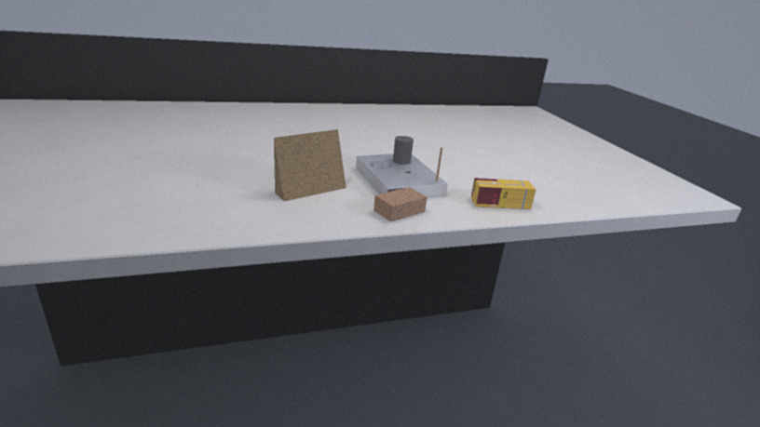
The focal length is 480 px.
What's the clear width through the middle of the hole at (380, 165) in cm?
3.8 centimetres
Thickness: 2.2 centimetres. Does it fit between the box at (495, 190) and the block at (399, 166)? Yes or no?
yes
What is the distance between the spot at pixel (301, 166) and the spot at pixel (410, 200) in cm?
17.4 centimetres
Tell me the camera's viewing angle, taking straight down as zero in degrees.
63°
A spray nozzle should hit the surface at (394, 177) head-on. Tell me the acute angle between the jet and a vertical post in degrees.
0°
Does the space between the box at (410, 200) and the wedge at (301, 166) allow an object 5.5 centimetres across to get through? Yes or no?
yes
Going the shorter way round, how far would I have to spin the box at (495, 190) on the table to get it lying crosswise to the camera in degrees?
4°
